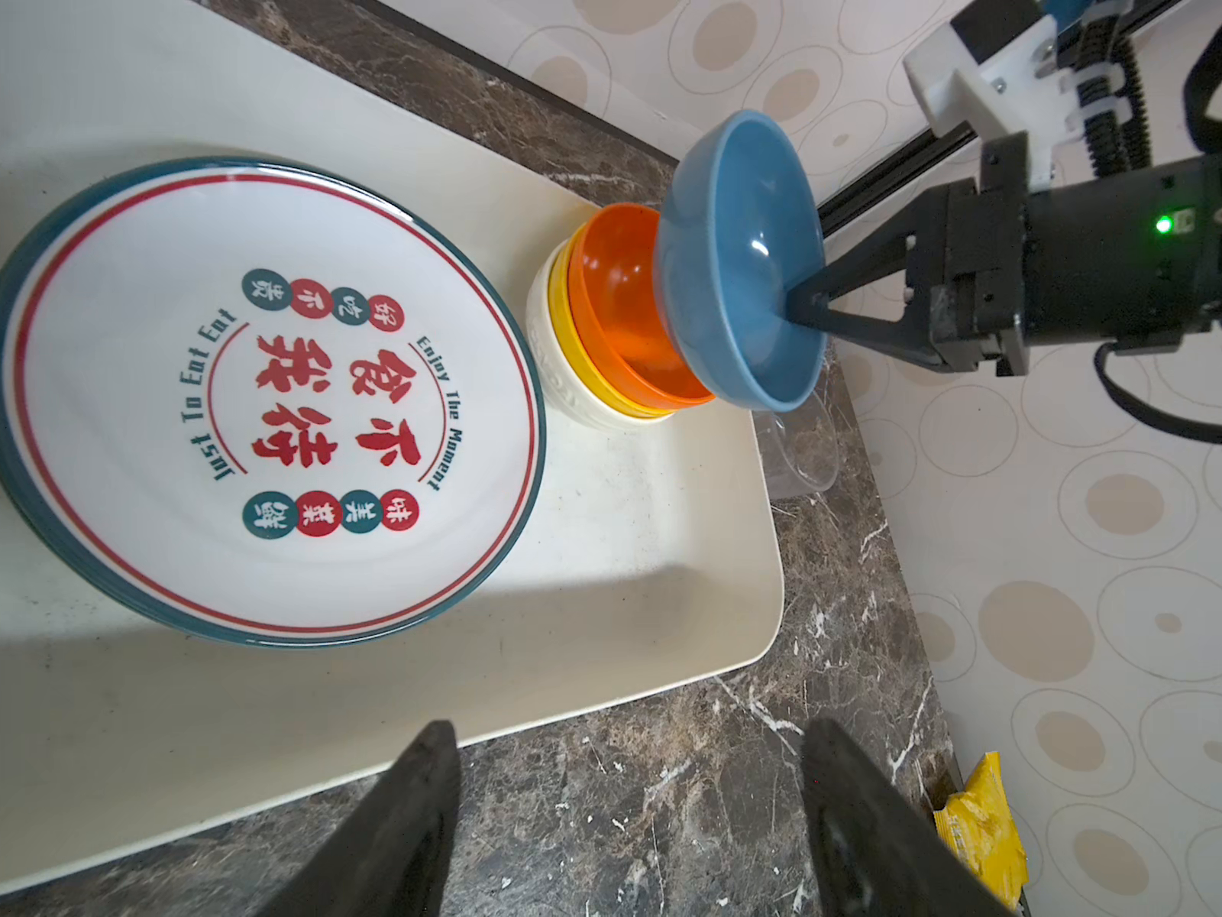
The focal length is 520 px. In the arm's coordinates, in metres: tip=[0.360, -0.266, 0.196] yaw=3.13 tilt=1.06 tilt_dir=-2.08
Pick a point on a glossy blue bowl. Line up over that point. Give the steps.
Glossy blue bowl: at (736, 262)
Spot straight below the gripper: (353, 725)
Error right in the image ≈ 0.107 m
Error up in the image ≈ 0.200 m
Image right, in the arm's axes = (cos(yaw), sin(yaw)) = (cos(3.13), sin(3.13)) = (-1.000, 0.012)
Image up, in the arm's axes = (-sin(yaw), cos(yaw)) = (-0.012, -1.000)
Move = error right × image right + error up × image up = 0.107 × (-1.000, 0.012) + 0.200 × (-0.012, -1.000) = (-0.109, -0.199) m
Goal = tip + move = (0.360, -0.266) + (-0.109, -0.199) = (0.251, -0.465) m
Distance to move = √((-0.109)² + (-0.199)²) = 0.227 m
Lined up already (within 0.02 m)? 0.227 ≥ 0.02, so no
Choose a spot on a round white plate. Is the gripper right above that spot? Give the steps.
Round white plate: at (260, 398)
Spot straight below the gripper: (353, 725)
Error right in the image ≈ -0.062 m
Error up in the image ≈ 0.117 m
Image right, in the arm's axes = (cos(yaw), sin(yaw)) = (cos(3.13), sin(3.13)) = (-1.000, 0.012)
Image up, in the arm's axes = (-sin(yaw), cos(yaw)) = (-0.012, -1.000)
Move = error right × image right + error up × image up = -0.062 × (-1.000, 0.012) + 0.117 × (-0.012, -1.000) = (0.061, -0.118) m
Goal = tip + move = (0.360, -0.266) + (0.061, -0.118) = (0.421, -0.384) m
Distance to move = √(0.061² + (-0.118)²) = 0.133 m
Lined up (within 0.02 m)? 0.133 ≥ 0.02, so no
